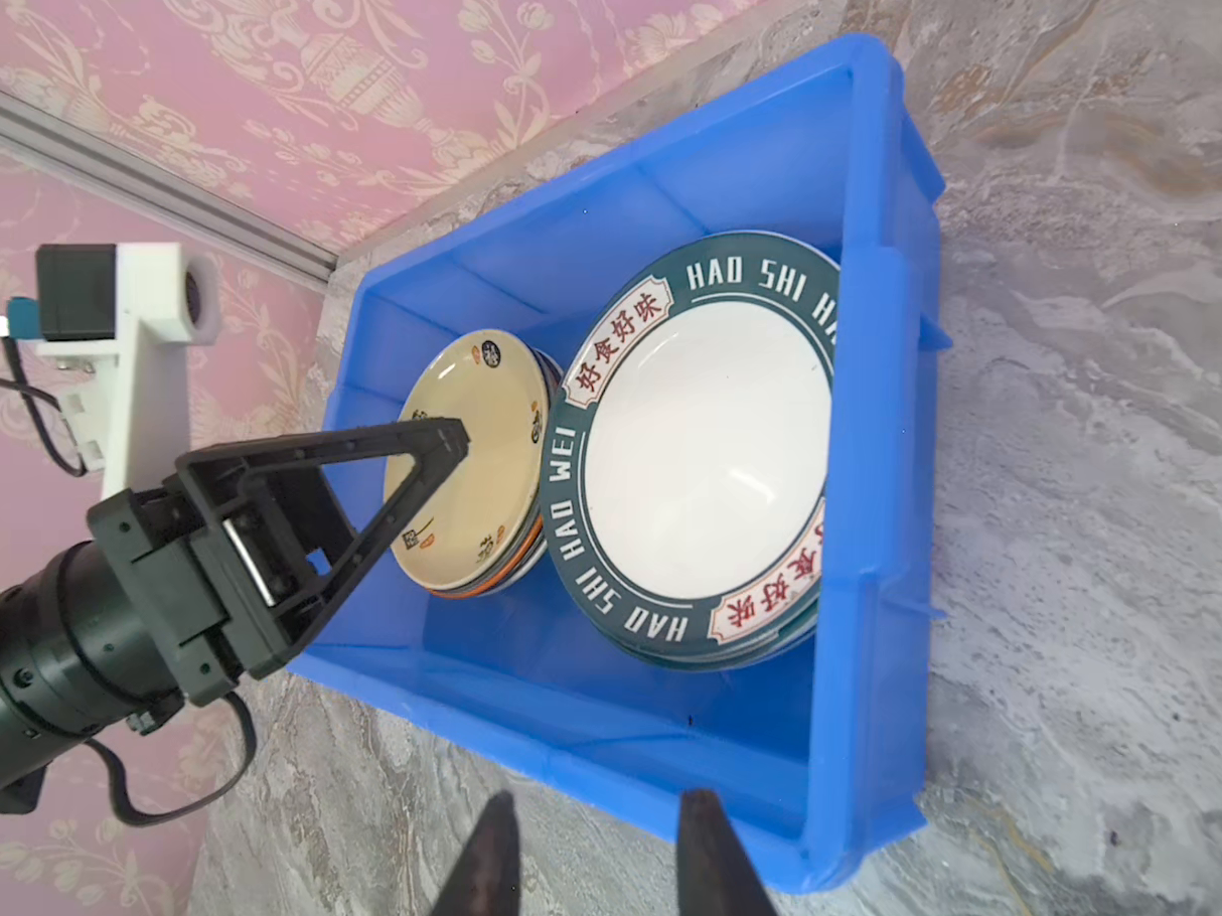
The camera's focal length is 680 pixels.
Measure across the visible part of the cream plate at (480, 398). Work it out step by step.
Actual size ~ 15.6 cm
Opposite edges: (462, 598), (483, 330)
Apparent size = sqrt((483 - 462)**2 + (598 - 330)**2) = 269 px
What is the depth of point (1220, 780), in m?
0.19
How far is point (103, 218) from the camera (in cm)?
69.7
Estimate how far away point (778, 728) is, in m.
0.28
